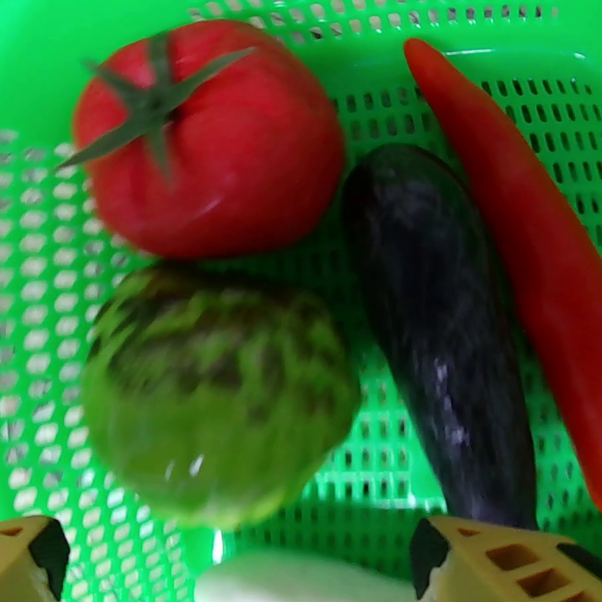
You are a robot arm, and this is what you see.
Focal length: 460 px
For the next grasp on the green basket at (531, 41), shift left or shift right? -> Going by the photo, right.
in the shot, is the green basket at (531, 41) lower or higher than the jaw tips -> In the shot, the green basket at (531, 41) appears higher than the jaw tips.
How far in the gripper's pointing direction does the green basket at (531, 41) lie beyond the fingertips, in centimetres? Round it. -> Estimated 9 centimetres.
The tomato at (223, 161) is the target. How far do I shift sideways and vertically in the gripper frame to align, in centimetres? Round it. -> In gripper coordinates, pointing the fingers straight at the tomato at (223, 161) calls for a shift of 1 centimetre to the left and 6 centimetres up.
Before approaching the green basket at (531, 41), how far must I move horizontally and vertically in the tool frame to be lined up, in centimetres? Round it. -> You'd move 11 centimetres to the right and 11 centimetres up.
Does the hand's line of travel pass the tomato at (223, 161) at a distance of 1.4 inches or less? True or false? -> false
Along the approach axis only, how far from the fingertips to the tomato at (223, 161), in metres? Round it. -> About 0.05 metres along the axis.
